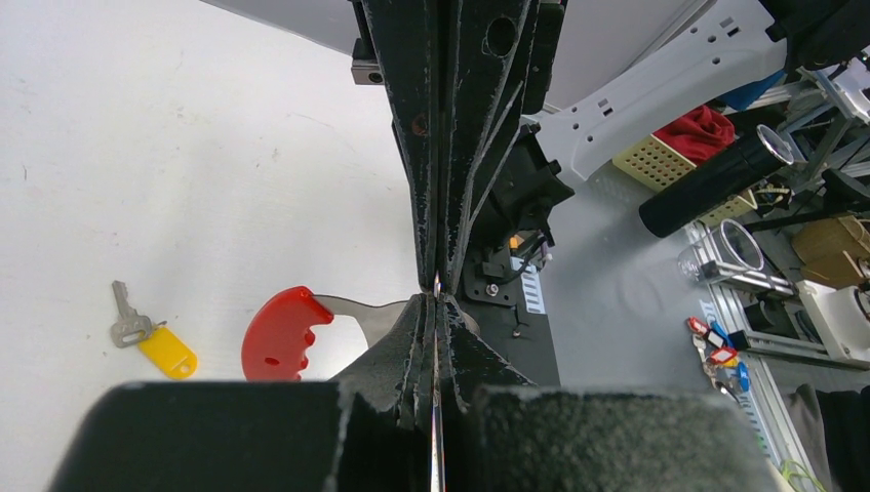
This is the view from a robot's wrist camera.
The gap from the gripper tips to the yellow plastic tag seen at (164,349) is around 0.28 meters.
Moving straight along its axis, the tool tip reaches the level of the key seen at (131,330) after 0.08 meters.
Relative to my fingers, the key seen at (131,330) is on my left.
